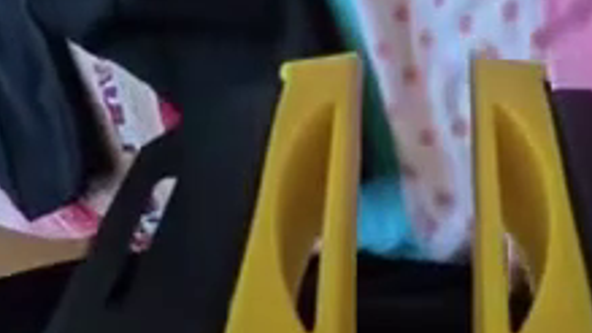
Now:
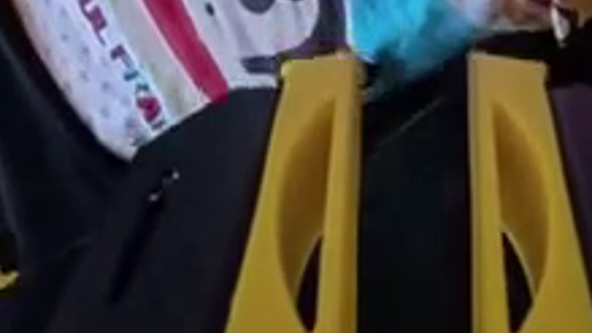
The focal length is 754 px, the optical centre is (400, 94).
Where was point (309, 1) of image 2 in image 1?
hidden
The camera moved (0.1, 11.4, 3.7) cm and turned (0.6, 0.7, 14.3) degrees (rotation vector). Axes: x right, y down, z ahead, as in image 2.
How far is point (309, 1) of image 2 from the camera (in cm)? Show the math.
In image 1: hidden, so can't triangulate
Estimated depth ≈ 37.6 cm
